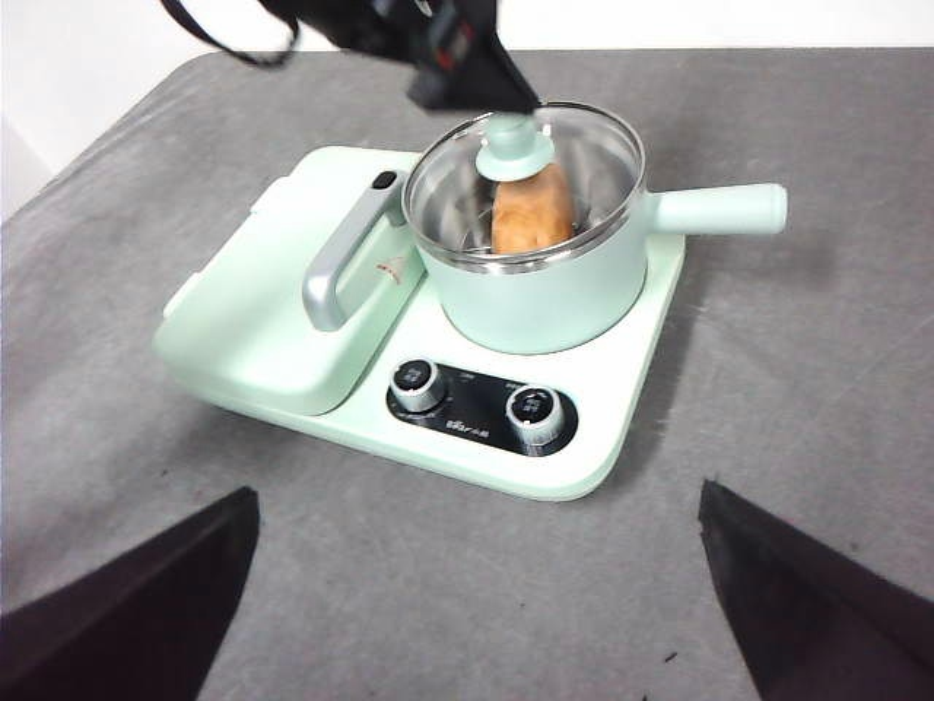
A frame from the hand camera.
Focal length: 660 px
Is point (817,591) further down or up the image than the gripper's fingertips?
Point (817,591) is further down in the image.
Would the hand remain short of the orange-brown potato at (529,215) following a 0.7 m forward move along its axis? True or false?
False
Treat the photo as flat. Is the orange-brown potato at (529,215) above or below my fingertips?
In the photo, the orange-brown potato at (529,215) is above the fingertips.
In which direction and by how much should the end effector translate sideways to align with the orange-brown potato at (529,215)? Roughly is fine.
Something like 3 cm right.
